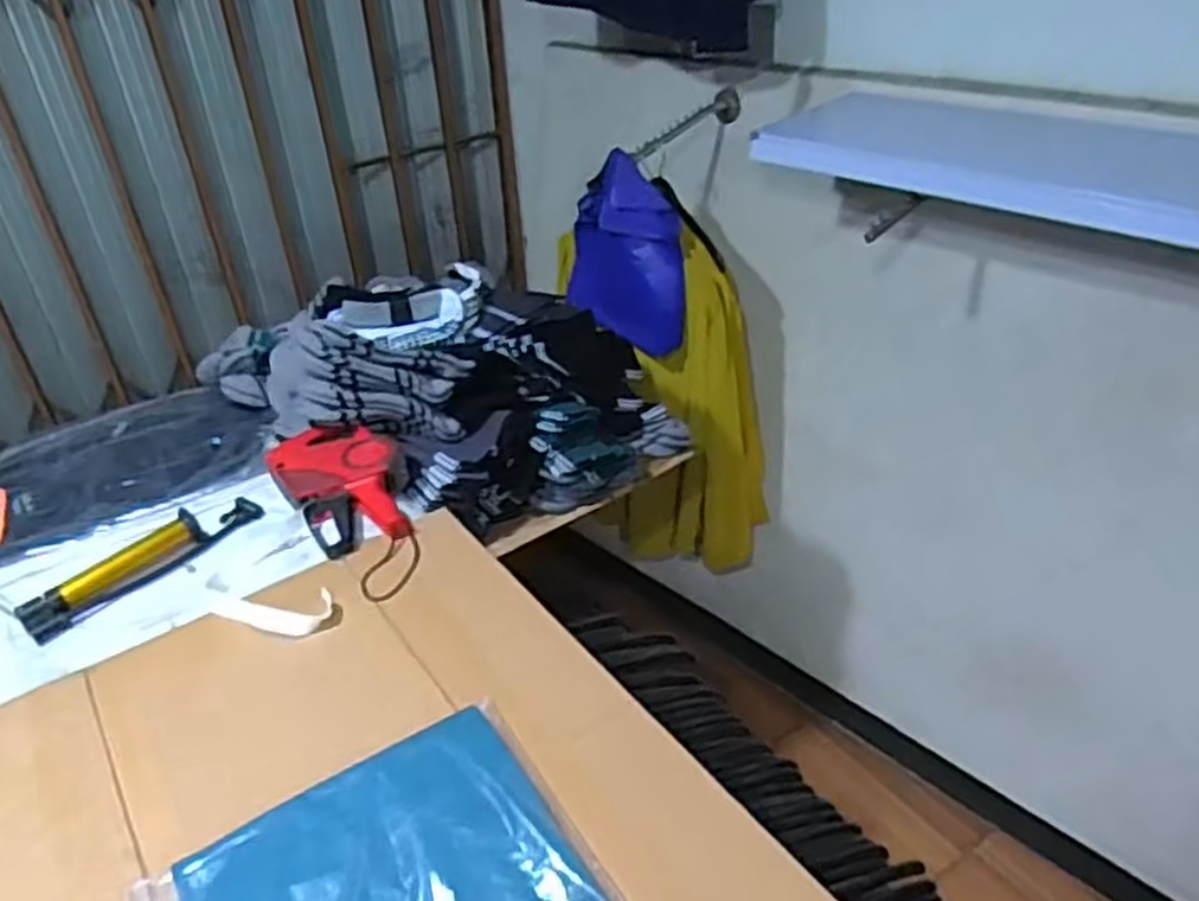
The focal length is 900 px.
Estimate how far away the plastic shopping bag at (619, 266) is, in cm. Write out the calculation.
Edge pixels: (631, 156), (621, 337)
Physical size: about 32.4 cm
Size in the image = sqrt((631 - 621)^2 + (337 - 156)^2) = 181 px
Distance from the camera = focal length * physical size / size in the image = 900 * 32.4 / 181 = 161.1 cm
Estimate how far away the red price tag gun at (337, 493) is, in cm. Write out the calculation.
Edge pixels: (298, 433), (406, 585)
Physical size: about 20.7 cm
Size in the image = sqrt((406 - 298)^2 + (585 - 433)^2) = 186 px
Distance from the camera = focal length * physical size / size in the image = 900 * 20.7 / 186 = 100.2 cm
